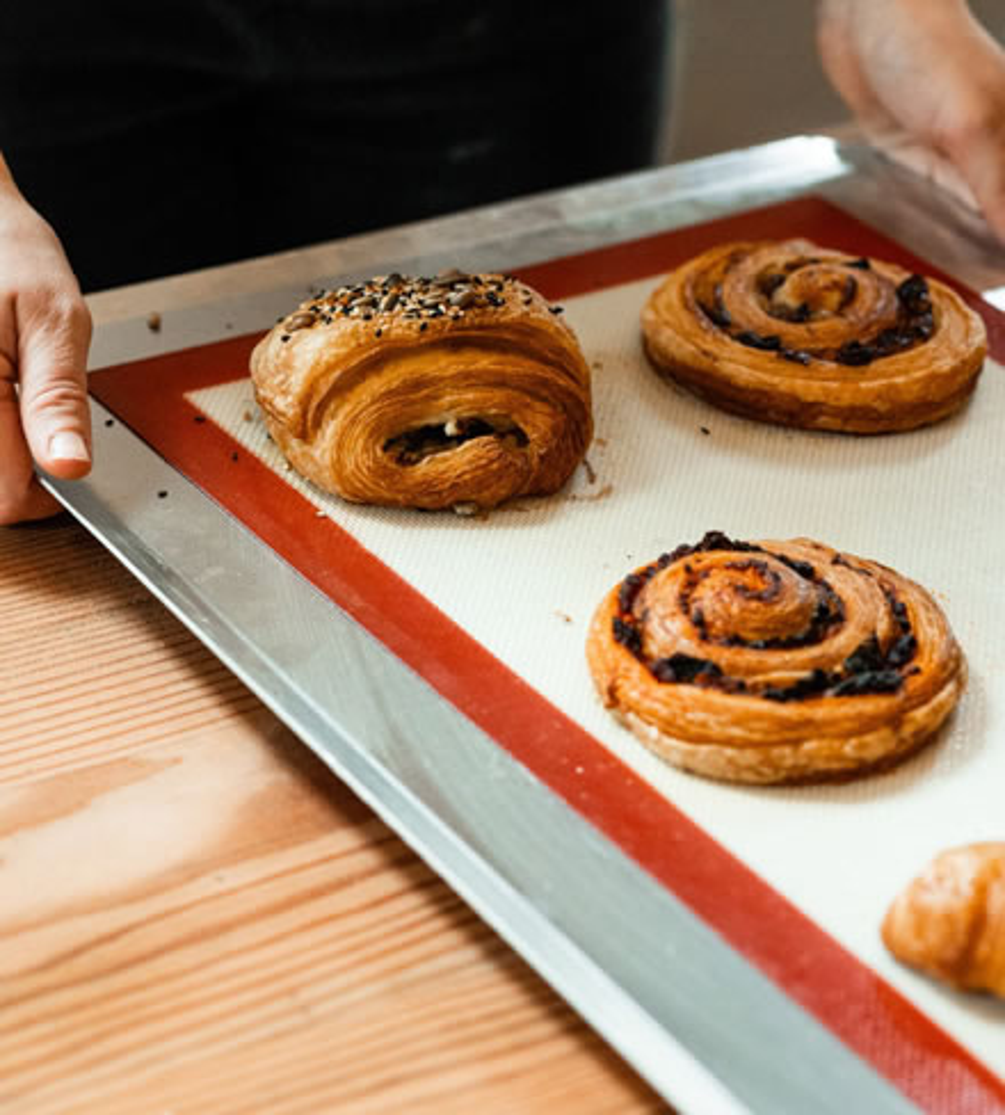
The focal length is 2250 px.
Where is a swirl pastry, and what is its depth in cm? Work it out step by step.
Location: (775, 661)
Edges: (588, 643), (962, 679)
Span in pixels = √((962 - 588)² + (679 - 643)²) = 376 px
Real span ≈ 11.0 cm
Distance = focal length · real span / span in pixels = 2250 · 11.0 / 376 = 65.8 cm
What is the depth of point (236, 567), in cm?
71.5
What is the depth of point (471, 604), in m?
0.71
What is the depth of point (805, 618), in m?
0.66
